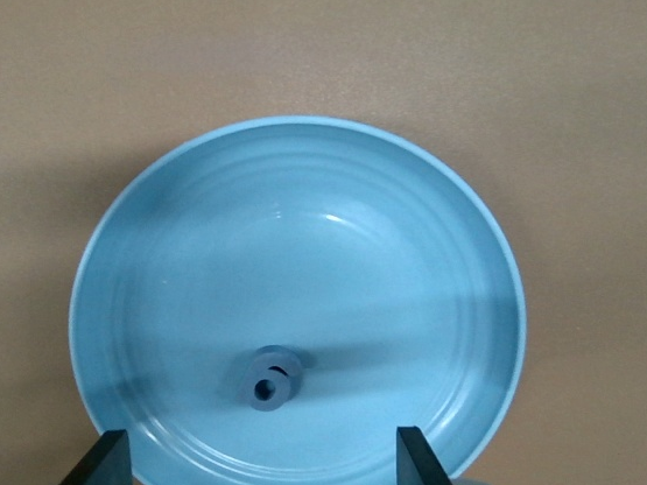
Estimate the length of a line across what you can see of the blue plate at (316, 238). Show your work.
Actual span ~ 19.3 cm
Edge pixels: (70, 327), (525, 327)
Apparent span = 525 - 70 = 455 px
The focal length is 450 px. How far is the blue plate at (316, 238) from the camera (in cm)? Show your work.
Depth = focal length * actual span / apparent span = 450 * 19.3 / 455 = 19.1 cm
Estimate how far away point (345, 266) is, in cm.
20.6
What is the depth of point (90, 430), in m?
0.233
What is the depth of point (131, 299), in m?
0.203
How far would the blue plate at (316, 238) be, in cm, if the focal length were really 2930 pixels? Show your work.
Depth = focal length * actual span / apparent span = 2930 * 19.3 / 455 = 124.3 cm
